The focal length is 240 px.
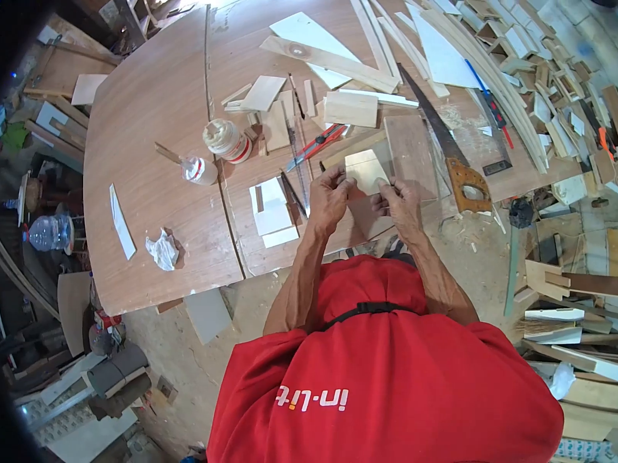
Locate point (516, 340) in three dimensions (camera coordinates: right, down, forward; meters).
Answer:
(1.554, 0.843, 1.143)

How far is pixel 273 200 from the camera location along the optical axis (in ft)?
1.82

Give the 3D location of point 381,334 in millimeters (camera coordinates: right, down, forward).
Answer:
(90, 131, 271)

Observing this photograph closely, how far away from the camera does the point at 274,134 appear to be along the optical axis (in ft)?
1.83

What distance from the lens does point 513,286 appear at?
45.43 inches

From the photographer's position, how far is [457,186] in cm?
47.2

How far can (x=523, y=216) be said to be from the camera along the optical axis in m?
1.08

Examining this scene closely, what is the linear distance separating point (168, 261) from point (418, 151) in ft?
2.29

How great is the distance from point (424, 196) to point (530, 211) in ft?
4.44

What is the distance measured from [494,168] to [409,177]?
0.28 meters

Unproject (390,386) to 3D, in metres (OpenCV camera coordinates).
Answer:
(0.070, 0.141, 0.172)

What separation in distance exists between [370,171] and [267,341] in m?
0.35

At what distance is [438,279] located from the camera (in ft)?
1.17

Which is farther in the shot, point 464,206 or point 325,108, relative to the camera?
point 325,108

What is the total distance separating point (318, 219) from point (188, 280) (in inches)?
18.11

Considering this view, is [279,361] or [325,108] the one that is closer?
[279,361]

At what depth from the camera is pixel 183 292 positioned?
617 mm

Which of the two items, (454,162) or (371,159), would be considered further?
(454,162)

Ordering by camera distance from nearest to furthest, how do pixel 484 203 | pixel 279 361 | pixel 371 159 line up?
1. pixel 279 361
2. pixel 371 159
3. pixel 484 203

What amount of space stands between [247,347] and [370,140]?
50.5 centimetres

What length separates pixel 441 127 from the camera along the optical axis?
1.595 feet

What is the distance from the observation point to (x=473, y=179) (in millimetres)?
470

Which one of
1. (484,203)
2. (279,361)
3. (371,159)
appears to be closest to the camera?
(279,361)
